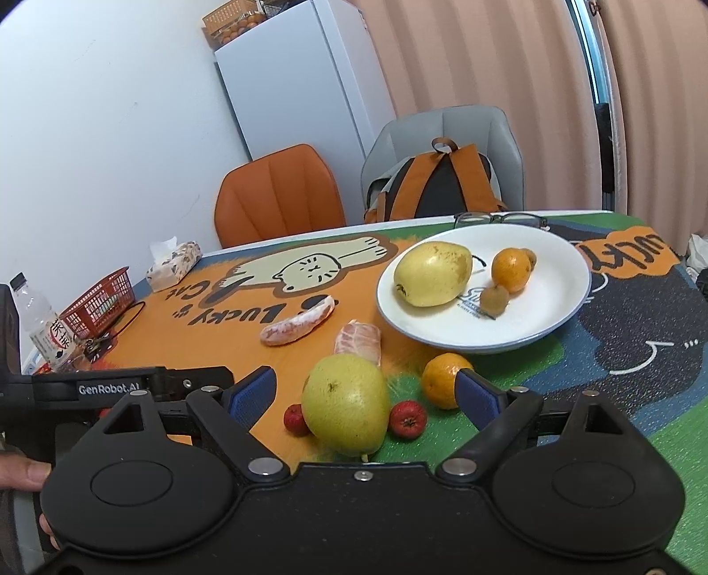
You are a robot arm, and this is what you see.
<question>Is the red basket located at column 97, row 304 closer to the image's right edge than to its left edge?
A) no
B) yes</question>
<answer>A) no</answer>
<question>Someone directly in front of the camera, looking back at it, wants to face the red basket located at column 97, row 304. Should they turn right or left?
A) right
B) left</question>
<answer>A) right</answer>
